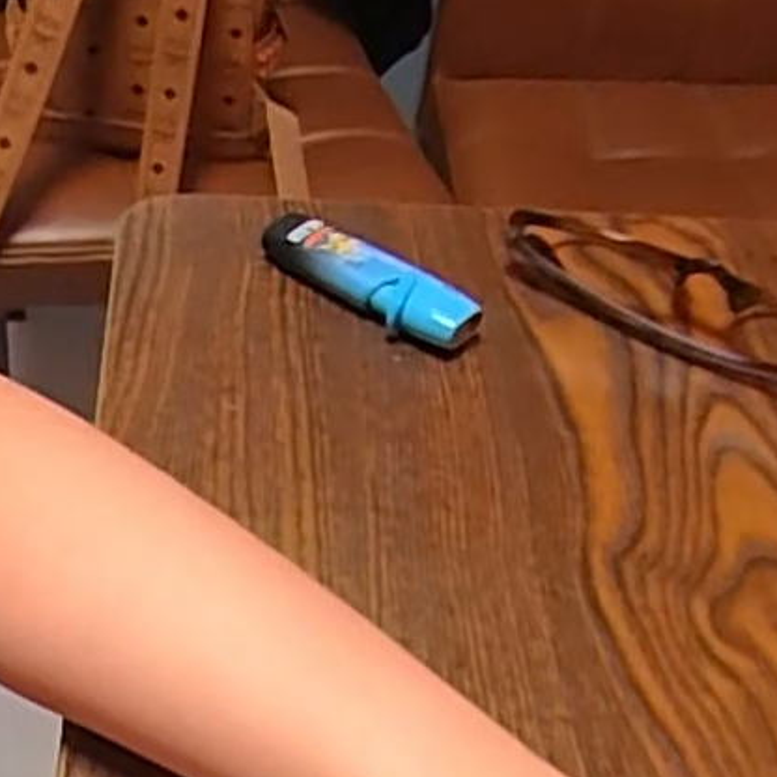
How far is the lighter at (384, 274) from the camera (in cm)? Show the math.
Opposite edges: (264, 229), (475, 335)
True span ~ 8.1 cm
Span in pixels = sqrt((475 - 264)**2 + (335 - 229)**2) = 236 px
Focal length ~ 1250 px
Distance = focal length * true span / span in pixels = 1250 * 8.1 / 236 = 42.9 cm
